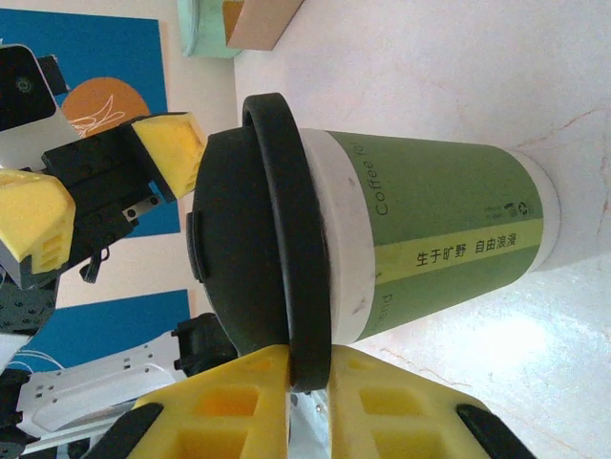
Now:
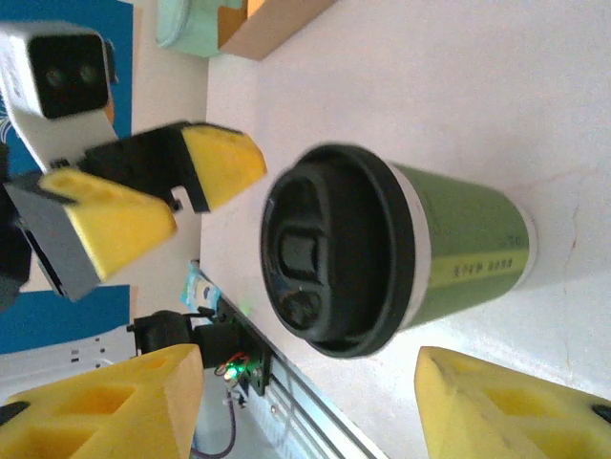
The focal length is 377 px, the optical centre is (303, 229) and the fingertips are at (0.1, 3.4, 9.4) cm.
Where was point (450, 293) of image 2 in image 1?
[418, 285]
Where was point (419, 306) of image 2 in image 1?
[370, 306]
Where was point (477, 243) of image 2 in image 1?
[453, 219]
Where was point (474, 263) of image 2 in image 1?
[450, 246]
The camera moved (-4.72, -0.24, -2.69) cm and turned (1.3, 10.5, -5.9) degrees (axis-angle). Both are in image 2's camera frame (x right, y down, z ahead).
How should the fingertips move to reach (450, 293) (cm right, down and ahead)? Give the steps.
Match in image 1: (418, 285)
Lens distortion: small
With the camera's turn undone = (418, 285) rotated by (-1.3, -10.5, 5.9) degrees = (340, 299)
Shift in x = 340 − 450 = -110 px
Pixels from centre = 340 − 303 = 37 px
Depth = (focal length × move right − pixels from centre × move ahead) ÷ shift = (377 × (-4.72) − 37 × (-2.69)) ÷ (-110) = (-1779.44 − (-99.53)) ÷ (-110) = -1679.91 ÷ (-110) = 15.3 cm
Right of the camera = (x − centre x) × depth ÷ focal length = (450 − 303) × 15.3 ÷ 377 = 6.0 cm
Down from the camera = (y − centre y) × depth ÷ focal length = (293 − 229) × 15.3 ÷ 377 = 2.6 cm
Offset = (right, down, depth) − fingertips = (6.0, 2.6, 15.3) − (0.1, 3.4, 9.4) = (5.9, -0.8, 5.9) cm
Is that point where the fingertips would close? no
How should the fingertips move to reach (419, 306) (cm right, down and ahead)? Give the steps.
Match in image 1: (370, 306)
Lens distortion: small
With the camera's turn undone = (370, 306) rotated by (-1.3, -10.5, 5.9) degrees = (292, 317)
Shift in x = 292 − 419 = -127 px
Pixels from centre = 292 − 303 = -11 px
Depth = (focal length × move right − pixels from centre × move ahead) ÷ shift = (377 × (-4.72) − (-11) × (-2.69)) ÷ (-127) = (-1779.44 − 29.59) ÷ (-127) = -1809.03 ÷ (-127) = 14.2 cm
Right of the camera = (x − centre x) × depth ÷ focal length = (419 − 303) × 14.2 ÷ 377 = 4.4 cm
Down from the camera = (y − centre y) × depth ÷ focal length = (306 − 229) × 14.2 ÷ 377 = 2.9 cm
Offset = (right, down, depth) − fingertips = (4.4, 2.9, 14.2) − (0.1, 3.4, 9.4) = (4.3, -0.5, 4.8) cm
Is that point where the fingertips would close? no
